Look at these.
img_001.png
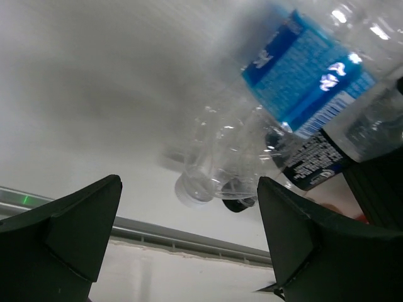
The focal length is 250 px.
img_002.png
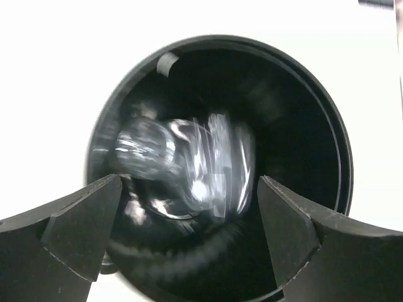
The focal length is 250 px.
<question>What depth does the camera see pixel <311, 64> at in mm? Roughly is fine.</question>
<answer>549 millimeters</answer>
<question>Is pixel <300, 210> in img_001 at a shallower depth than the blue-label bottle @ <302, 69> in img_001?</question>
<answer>yes</answer>
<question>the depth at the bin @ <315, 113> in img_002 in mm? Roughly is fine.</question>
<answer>244 millimeters</answer>
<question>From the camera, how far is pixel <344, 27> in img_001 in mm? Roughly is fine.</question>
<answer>154 millimeters</answer>
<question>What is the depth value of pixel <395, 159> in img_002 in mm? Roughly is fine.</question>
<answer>588 millimeters</answer>
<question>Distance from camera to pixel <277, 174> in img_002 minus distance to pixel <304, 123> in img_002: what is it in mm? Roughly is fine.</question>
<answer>48 millimeters</answer>
